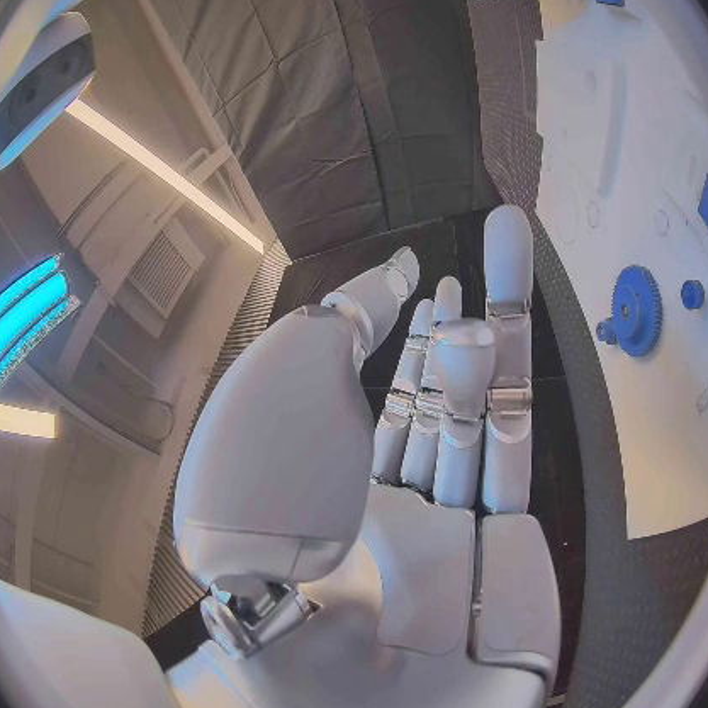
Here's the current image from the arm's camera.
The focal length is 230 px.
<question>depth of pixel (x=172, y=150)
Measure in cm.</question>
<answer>146.6 cm</answer>
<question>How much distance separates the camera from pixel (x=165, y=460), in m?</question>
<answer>1.372 m</answer>
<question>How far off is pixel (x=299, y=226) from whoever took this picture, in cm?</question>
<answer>132.5 cm</answer>
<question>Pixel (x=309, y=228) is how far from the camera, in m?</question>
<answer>1.325 m</answer>
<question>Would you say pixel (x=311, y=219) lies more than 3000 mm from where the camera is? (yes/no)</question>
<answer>no</answer>
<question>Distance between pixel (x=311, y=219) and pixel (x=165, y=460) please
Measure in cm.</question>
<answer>178.5 cm</answer>
